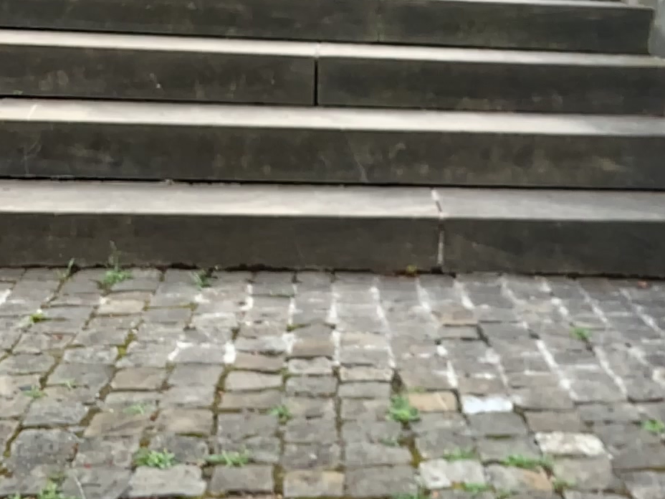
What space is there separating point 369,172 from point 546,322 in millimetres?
663

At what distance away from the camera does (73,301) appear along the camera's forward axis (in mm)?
2446

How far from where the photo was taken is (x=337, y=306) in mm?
2453

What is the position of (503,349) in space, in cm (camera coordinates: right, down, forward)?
(33, 19, 221)

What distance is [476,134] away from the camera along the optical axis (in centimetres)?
292

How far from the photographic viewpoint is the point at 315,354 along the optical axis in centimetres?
215

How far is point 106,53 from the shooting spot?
3.24m

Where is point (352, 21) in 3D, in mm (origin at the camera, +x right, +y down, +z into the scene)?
(61, -694, 3500)

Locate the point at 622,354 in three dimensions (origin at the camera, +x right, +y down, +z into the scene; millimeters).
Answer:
(552, 203, 2192)

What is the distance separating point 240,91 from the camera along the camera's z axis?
10.1 feet

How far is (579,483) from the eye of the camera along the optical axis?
164 cm

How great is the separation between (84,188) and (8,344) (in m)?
0.57

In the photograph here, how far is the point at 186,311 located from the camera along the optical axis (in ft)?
7.86

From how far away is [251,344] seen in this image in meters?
2.21
